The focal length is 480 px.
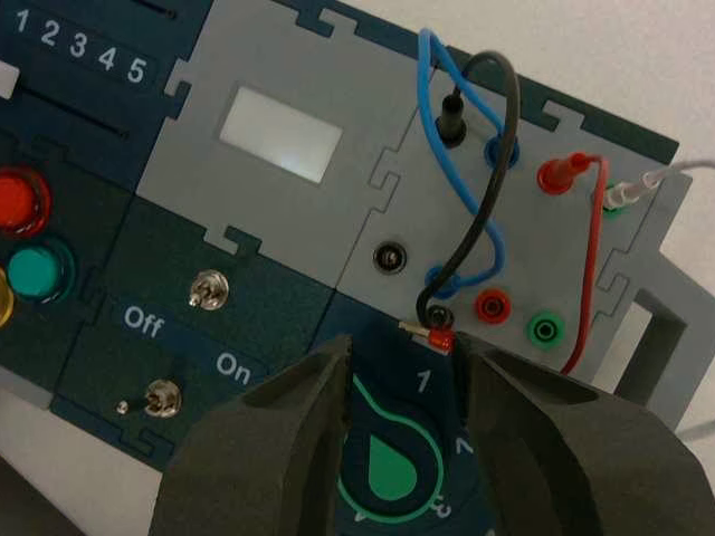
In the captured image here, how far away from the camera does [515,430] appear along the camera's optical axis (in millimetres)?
95

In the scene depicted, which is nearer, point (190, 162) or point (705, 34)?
point (190, 162)

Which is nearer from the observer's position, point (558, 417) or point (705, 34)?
point (558, 417)

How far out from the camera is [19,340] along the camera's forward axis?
225 mm

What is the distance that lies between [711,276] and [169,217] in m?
0.284

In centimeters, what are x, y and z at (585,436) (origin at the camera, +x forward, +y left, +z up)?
(7.5, -3.7, -2.7)

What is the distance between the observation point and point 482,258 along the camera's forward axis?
0.622 feet

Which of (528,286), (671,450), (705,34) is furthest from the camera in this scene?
(705,34)

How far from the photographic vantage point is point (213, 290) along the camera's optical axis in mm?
206

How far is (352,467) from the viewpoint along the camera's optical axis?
18.1 centimetres

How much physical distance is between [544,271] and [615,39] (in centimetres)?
16.5

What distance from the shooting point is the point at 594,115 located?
182mm

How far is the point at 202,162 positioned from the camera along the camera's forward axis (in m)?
0.208

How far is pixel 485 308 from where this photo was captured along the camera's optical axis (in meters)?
0.188

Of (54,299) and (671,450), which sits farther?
(54,299)

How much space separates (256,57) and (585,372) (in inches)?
7.42

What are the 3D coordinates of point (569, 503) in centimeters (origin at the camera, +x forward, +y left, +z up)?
(7.4, -3.4, -3.8)

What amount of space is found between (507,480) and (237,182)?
156 millimetres

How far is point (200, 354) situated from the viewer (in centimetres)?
21.1

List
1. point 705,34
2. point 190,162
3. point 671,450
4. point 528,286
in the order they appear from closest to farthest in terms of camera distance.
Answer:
point 671,450 < point 528,286 < point 190,162 < point 705,34

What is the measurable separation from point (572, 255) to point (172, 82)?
7.22 inches

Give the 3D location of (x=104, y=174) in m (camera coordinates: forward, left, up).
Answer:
(0.215, 0.112, 0.042)

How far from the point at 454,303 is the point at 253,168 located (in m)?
0.102
